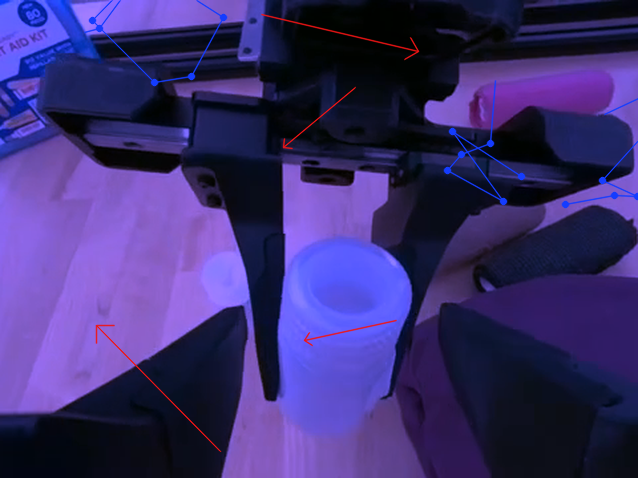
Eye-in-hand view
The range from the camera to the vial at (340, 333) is 0.10 m.
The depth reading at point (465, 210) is 0.14 m.
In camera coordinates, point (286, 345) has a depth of 0.12 m.
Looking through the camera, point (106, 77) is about 0.12 m away.
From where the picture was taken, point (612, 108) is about 0.39 m away.
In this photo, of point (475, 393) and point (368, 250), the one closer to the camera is point (475, 393).
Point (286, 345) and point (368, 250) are 0.03 m apart.
